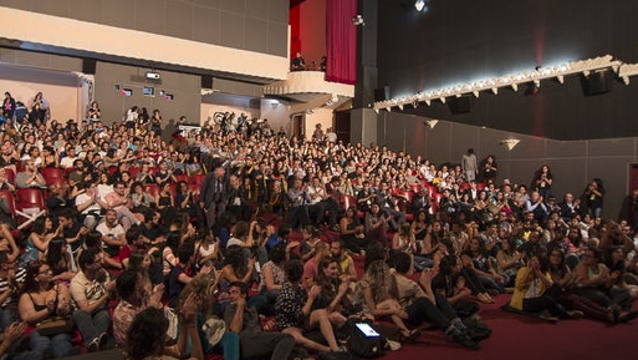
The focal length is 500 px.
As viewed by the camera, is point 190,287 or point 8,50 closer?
point 190,287

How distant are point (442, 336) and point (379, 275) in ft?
2.50

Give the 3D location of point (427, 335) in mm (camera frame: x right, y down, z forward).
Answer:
(975, 1437, 4731)

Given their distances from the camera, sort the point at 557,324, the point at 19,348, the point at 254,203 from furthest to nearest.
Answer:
the point at 254,203 > the point at 557,324 > the point at 19,348

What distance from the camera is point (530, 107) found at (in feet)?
47.6

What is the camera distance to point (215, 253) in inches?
221

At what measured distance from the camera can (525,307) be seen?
5.61 meters

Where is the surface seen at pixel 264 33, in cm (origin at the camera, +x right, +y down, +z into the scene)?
(-203, -528, 1781)

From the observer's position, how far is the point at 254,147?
1276 centimetres

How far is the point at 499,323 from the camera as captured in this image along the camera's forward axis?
5301 millimetres

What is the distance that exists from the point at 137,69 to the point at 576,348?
47.5ft

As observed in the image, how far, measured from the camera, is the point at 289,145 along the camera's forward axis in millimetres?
14464

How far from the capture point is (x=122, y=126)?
40.7 feet

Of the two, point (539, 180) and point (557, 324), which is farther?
point (539, 180)

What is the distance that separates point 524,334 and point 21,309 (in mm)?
4359

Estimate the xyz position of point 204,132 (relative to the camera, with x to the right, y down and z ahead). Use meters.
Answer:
(-3.36, -1.37, 14.17)

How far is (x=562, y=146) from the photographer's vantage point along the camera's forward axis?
13583 mm

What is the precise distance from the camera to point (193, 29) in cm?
1616

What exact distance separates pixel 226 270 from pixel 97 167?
16.4 feet

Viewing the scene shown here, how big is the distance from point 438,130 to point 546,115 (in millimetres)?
3299

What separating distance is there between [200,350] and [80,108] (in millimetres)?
14339

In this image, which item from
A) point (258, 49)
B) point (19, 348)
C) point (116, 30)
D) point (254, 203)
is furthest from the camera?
point (258, 49)

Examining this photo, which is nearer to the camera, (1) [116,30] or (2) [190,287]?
(2) [190,287]
